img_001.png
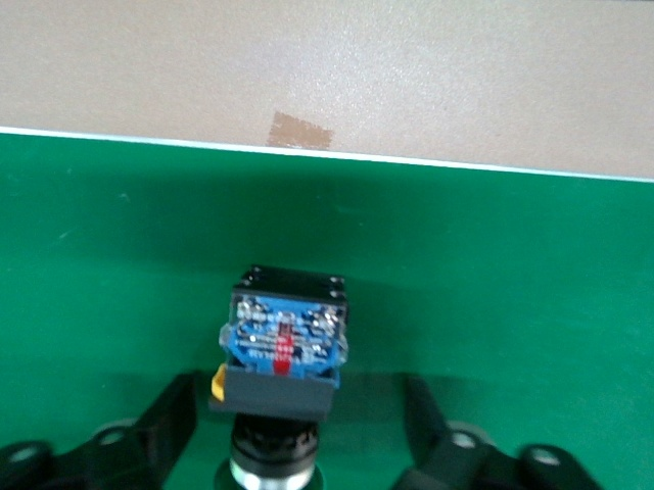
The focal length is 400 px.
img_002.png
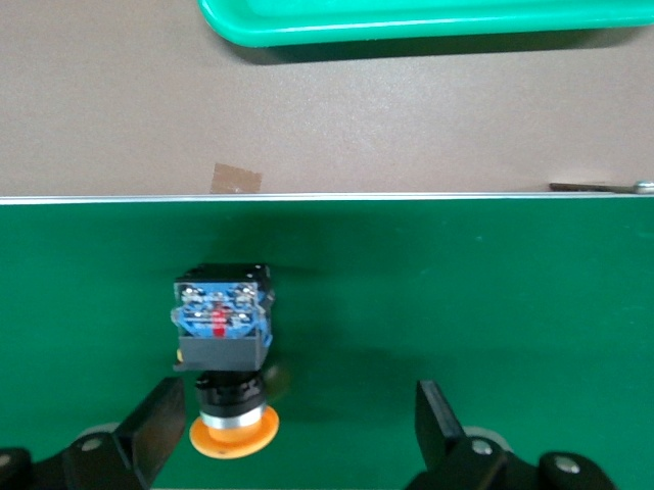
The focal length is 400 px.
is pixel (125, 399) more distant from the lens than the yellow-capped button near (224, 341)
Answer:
yes
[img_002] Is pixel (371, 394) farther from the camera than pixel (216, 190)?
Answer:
no
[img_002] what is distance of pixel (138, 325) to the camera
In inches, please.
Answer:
around 7.2 inches
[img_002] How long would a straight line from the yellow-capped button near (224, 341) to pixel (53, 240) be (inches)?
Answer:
around 3.8 inches
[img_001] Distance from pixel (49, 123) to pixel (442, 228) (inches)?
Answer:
around 7.6 inches
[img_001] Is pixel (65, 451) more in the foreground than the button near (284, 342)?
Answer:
no
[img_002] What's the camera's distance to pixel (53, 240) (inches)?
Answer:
around 7.0 inches
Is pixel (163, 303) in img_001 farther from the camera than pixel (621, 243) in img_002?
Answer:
no
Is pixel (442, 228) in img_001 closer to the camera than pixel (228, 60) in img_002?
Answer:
yes
